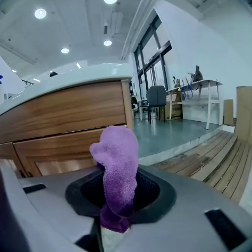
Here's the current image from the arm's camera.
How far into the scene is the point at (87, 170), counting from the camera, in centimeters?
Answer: roughly 7.0cm
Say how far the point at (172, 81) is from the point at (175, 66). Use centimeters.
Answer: roughly 53.7cm
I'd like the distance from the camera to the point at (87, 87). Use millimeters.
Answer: roughly 110mm
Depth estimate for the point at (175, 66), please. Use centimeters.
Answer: roughly 219.5cm
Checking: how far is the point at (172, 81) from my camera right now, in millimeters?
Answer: roughly 2545mm
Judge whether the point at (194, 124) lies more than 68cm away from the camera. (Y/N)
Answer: Y
